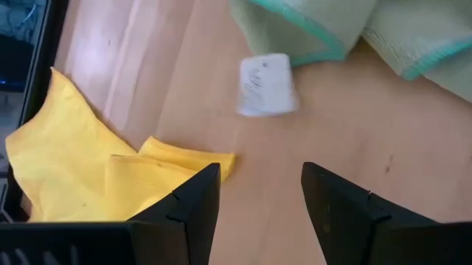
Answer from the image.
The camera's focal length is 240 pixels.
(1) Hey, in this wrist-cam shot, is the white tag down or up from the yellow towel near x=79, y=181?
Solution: Up.
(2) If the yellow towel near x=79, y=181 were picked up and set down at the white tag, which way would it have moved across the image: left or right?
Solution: Right.
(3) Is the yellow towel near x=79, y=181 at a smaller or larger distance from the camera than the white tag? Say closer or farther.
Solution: Farther.
